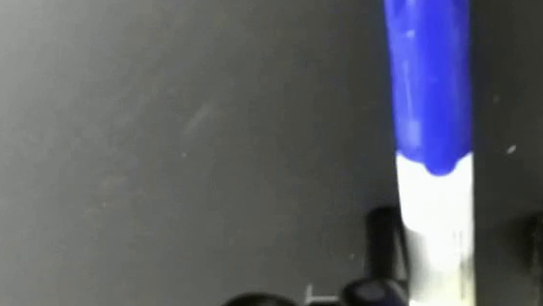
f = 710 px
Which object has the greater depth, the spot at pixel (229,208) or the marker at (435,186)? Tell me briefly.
Looks like the spot at pixel (229,208).
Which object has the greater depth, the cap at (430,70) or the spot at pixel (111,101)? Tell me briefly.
Looks like the spot at pixel (111,101).
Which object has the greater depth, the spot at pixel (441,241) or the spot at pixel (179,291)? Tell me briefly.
Looks like the spot at pixel (179,291).
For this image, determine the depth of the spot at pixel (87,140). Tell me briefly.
Its depth is about 6.5 inches.
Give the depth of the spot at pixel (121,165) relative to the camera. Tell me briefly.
I'd say 6.6 inches.
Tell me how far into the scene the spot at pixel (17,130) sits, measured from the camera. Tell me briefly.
Roughly 6.5 inches.
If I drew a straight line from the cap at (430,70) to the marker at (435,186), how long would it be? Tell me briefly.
Best guess: 1.0 inches.
